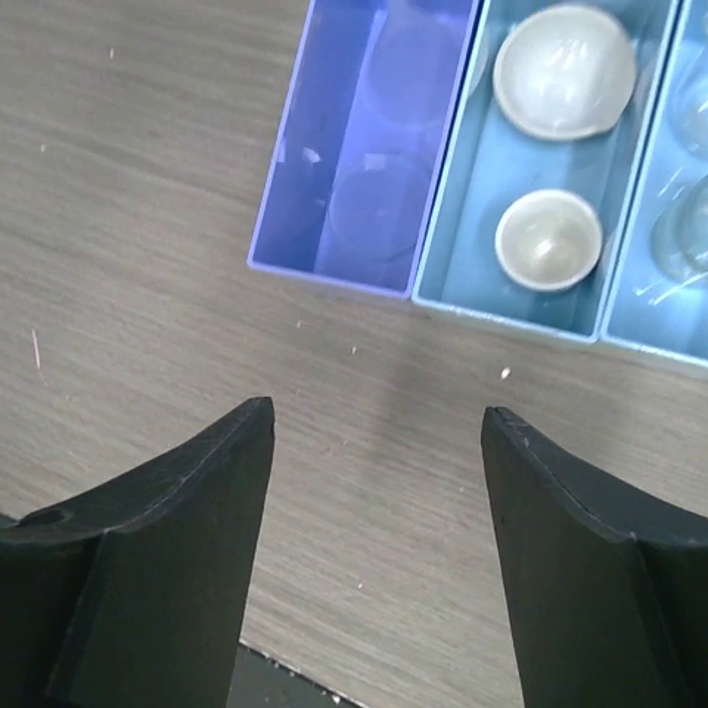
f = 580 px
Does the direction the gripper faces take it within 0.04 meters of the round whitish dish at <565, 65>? no
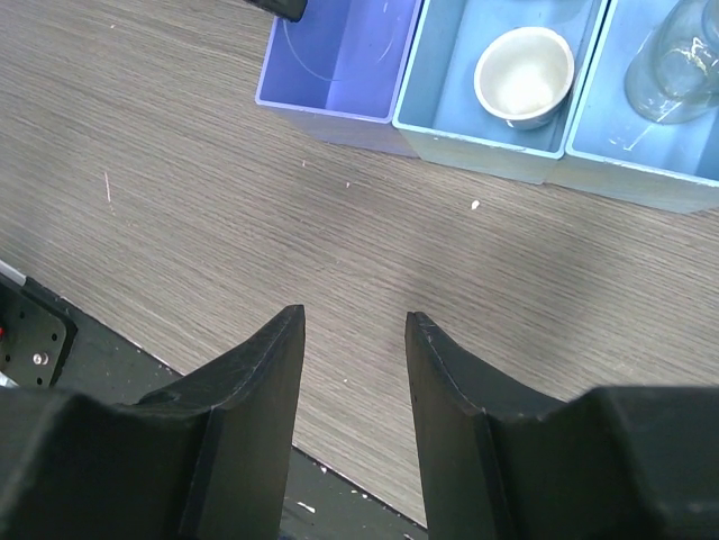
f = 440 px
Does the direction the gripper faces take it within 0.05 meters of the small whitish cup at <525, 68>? no
